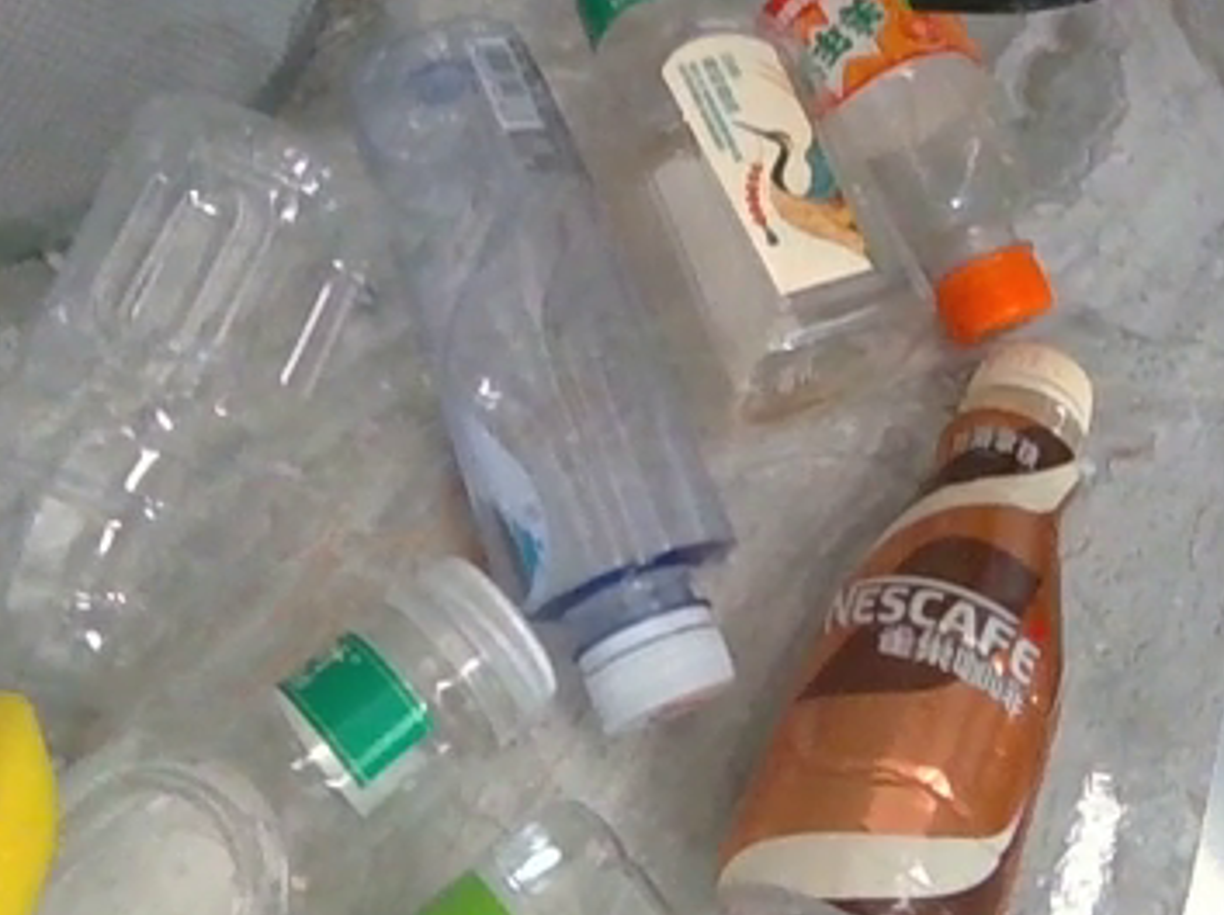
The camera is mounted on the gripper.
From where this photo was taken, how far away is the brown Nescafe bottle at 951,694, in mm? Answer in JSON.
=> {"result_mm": 282}
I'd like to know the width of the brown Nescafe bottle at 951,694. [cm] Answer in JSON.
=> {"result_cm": 5.3}
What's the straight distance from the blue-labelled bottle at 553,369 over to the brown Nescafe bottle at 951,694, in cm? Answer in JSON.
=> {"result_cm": 11.6}
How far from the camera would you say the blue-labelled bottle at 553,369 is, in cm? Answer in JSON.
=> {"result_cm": 32.3}
